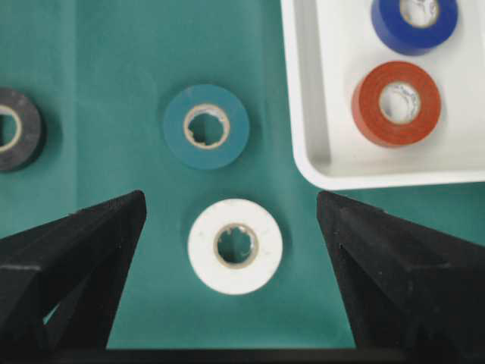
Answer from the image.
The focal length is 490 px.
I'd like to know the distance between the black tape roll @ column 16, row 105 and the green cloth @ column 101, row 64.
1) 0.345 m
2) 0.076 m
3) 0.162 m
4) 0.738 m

2

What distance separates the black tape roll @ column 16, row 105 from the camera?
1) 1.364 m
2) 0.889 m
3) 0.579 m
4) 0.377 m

4

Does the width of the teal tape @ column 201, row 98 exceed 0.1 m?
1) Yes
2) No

2

